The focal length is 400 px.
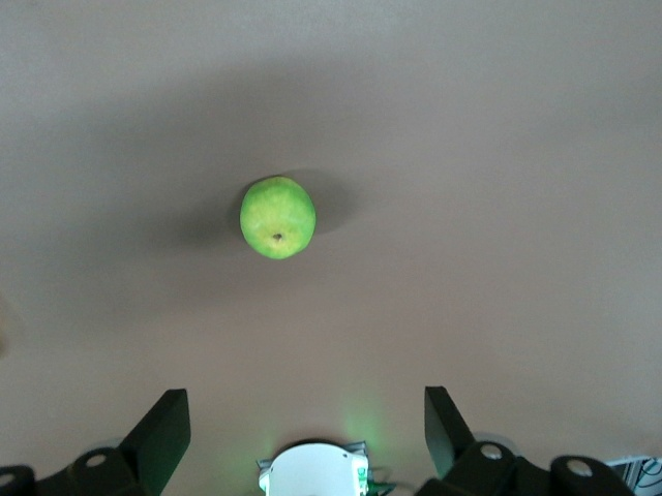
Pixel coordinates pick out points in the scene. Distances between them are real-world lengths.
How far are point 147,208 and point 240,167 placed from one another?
11.5 cm

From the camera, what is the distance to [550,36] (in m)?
0.380

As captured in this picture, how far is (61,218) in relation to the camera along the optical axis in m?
0.436

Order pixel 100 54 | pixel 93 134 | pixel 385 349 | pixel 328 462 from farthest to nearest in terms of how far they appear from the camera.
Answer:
pixel 328 462
pixel 385 349
pixel 93 134
pixel 100 54

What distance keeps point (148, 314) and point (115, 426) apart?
231 mm

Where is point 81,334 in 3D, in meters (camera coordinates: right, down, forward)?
(-0.328, 0.110, 0.516)

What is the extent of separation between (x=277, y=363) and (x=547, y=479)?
49.5cm

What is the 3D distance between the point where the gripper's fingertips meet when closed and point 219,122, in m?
0.318

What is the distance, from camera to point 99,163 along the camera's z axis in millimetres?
410

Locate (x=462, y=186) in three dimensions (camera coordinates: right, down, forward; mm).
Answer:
(146, -71, 451)

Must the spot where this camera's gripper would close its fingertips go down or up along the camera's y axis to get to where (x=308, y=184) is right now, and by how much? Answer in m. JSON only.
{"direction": "up", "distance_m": 0.131}

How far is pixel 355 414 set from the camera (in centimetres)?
63.1

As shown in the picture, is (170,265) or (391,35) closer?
(391,35)

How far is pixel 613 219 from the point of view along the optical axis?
486mm

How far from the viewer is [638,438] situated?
719mm

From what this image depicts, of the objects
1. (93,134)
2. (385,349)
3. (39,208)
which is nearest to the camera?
(93,134)

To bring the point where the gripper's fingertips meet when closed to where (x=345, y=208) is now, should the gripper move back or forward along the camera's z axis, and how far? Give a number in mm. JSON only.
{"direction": "forward", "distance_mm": 291}

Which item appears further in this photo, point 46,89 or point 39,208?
point 39,208

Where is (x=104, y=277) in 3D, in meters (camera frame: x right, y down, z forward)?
(-0.274, 0.033, 0.477)

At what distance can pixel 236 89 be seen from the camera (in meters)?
0.385

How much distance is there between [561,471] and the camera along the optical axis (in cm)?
9.4

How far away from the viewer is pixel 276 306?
0.516 m

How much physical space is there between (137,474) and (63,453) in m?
0.685

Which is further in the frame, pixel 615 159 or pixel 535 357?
pixel 535 357

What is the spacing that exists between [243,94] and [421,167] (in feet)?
0.655

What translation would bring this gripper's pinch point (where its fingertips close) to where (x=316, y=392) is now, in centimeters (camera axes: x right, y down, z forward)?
(-1.5, 15.4, 43.6)

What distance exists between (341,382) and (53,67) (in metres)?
0.509
